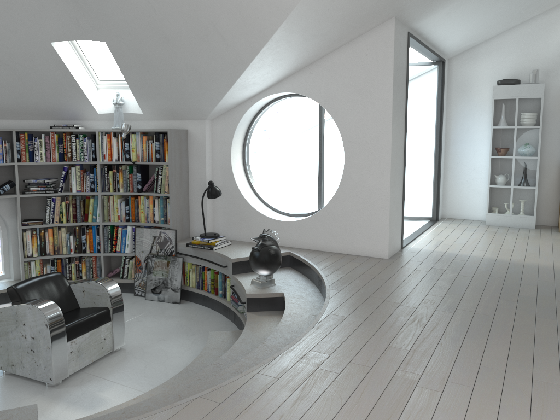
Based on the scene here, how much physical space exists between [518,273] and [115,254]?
15.0ft

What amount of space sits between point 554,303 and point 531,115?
25.7 meters

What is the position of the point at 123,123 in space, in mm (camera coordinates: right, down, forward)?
(-1929, -891, 5989)

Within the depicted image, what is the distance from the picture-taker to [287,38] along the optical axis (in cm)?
434

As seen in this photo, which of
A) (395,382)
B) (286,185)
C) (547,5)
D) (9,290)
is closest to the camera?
(395,382)

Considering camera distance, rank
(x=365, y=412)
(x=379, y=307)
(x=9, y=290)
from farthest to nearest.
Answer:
(x=9, y=290) > (x=379, y=307) > (x=365, y=412)

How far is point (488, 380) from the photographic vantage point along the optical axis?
2.55 metres

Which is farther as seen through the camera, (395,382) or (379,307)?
(379,307)

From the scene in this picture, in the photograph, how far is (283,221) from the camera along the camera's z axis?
564 cm

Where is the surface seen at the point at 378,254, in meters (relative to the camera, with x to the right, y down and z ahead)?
(1.04, 0.62, 5.13)

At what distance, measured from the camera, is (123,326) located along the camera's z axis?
4501 mm

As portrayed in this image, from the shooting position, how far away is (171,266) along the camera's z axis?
19.0ft

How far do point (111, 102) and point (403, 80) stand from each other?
3.54 metres

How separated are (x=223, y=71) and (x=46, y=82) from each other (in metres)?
2.15

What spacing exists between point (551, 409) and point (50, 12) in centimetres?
499

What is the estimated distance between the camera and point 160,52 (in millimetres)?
4840

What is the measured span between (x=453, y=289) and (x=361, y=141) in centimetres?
180

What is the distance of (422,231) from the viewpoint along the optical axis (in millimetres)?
6493

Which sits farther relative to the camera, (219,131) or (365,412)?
(219,131)

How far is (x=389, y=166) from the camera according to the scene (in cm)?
498

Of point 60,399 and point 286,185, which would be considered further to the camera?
point 286,185

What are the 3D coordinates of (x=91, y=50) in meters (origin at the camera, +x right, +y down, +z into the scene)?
(-7.16, -5.51, 18.42)

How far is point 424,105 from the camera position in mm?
28316
